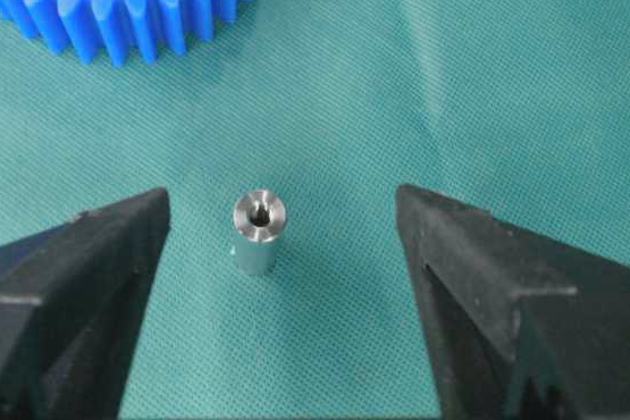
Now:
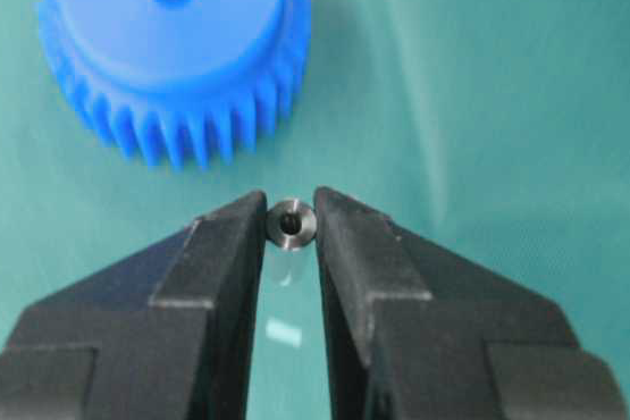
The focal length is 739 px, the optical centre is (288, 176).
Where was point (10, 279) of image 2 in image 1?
out of view
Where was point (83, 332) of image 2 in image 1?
on the gripper
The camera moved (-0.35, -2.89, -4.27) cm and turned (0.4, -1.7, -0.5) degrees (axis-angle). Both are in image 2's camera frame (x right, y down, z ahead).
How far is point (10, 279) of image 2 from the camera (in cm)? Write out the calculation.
Same point in image 1: out of view, so can't triangulate
Depth ≈ 23.4 cm
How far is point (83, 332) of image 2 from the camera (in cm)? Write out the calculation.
Same point in image 1: it moves with the camera, so can't triangulate
Depth ≈ 8.2 cm
